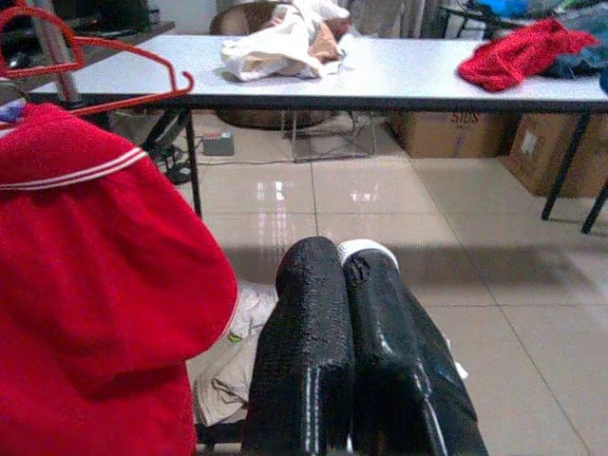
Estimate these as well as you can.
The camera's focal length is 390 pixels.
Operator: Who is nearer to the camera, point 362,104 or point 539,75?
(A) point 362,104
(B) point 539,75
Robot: A
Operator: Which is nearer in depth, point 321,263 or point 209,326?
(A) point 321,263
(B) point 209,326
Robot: A
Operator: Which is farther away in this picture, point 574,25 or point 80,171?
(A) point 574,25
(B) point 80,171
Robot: A
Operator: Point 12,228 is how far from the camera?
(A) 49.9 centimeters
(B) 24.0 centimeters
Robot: B
